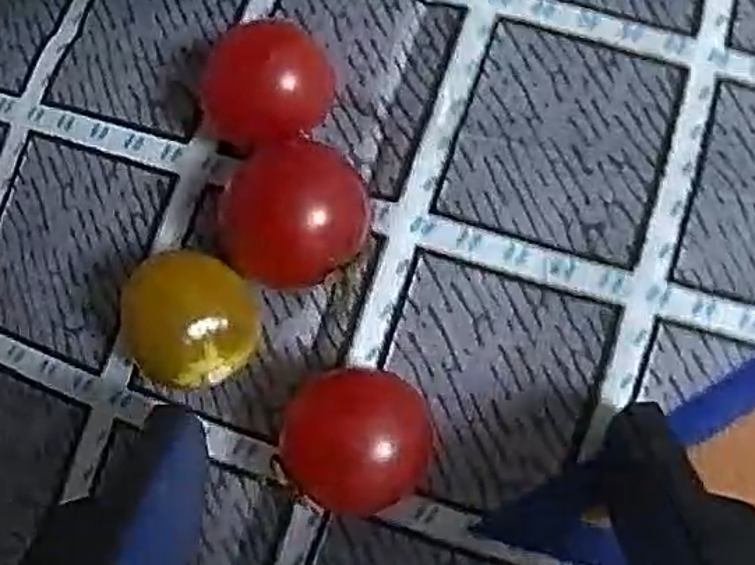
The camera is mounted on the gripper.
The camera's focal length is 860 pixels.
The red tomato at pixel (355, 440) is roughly 2 centimetres across.
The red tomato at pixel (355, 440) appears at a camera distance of 11 centimetres.
